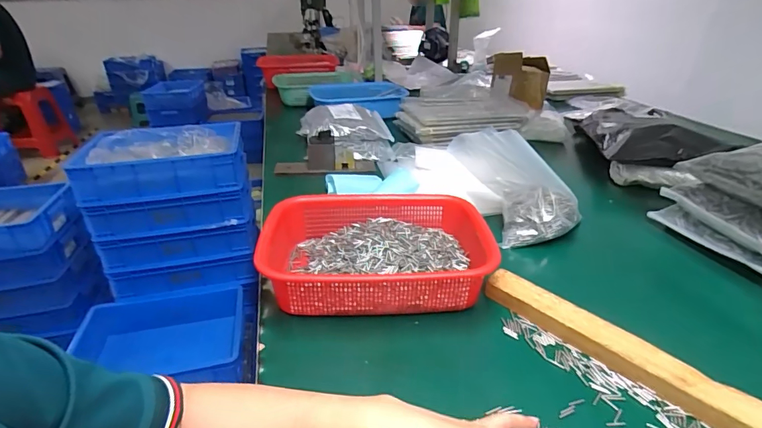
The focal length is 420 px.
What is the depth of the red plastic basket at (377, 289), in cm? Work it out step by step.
Opposite edges: (253, 255), (501, 255)
Real span ≈ 33.8 cm
Apparent span = 501 − 253 = 248 px
Distance from the camera = focal length × real span / apparent span = 420 × 33.8 / 248 = 57.2 cm
